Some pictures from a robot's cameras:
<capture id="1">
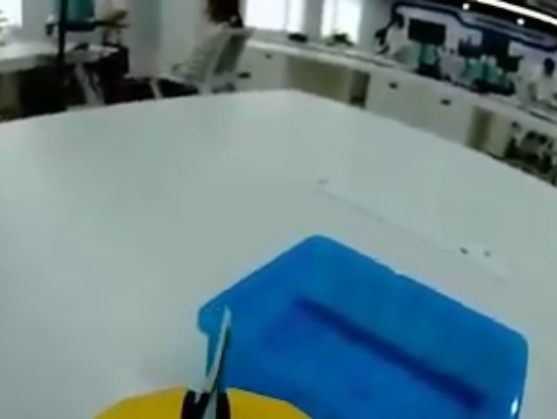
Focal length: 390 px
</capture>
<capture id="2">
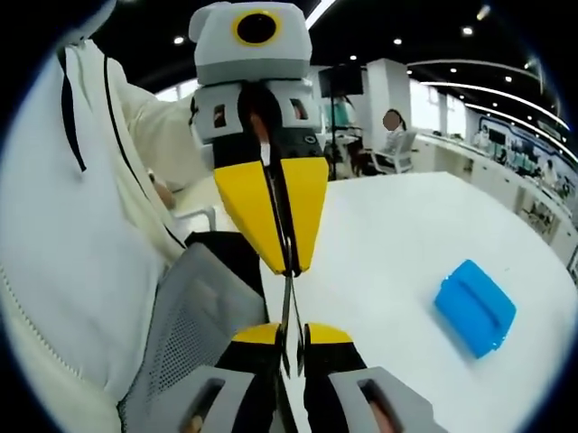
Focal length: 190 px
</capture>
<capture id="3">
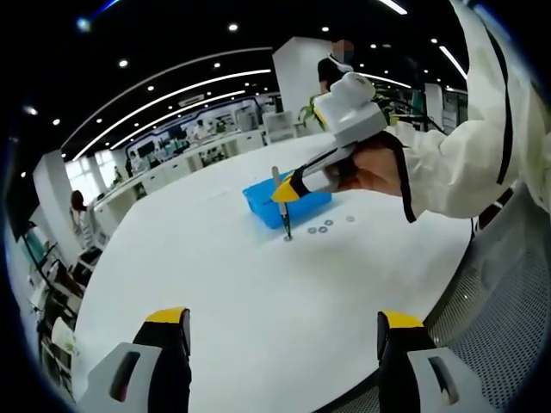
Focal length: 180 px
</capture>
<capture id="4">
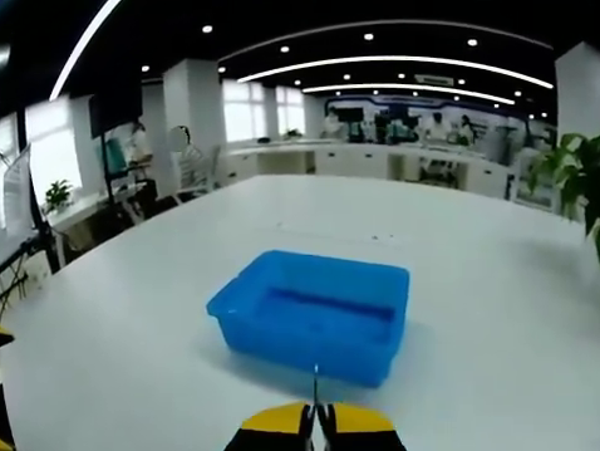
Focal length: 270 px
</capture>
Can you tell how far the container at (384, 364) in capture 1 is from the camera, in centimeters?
around 23.8 cm
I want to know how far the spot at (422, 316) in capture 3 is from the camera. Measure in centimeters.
around 14.7 cm
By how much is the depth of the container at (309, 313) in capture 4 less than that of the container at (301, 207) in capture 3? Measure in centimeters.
8.0 cm
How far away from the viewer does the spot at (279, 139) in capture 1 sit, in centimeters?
around 64.7 cm
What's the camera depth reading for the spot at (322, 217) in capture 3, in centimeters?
around 34.6 cm
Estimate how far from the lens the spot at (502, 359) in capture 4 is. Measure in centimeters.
around 17.7 cm
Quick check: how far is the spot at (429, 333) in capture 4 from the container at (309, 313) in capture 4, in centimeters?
around 13.2 cm
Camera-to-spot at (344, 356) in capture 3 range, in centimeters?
around 14.1 cm
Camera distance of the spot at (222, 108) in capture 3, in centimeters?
around 436.2 cm
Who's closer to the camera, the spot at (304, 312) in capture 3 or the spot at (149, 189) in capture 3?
the spot at (304, 312) in capture 3
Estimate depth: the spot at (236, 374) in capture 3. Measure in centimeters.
around 14.0 cm
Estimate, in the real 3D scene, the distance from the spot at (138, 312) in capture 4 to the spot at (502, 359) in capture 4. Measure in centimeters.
around 43.9 cm
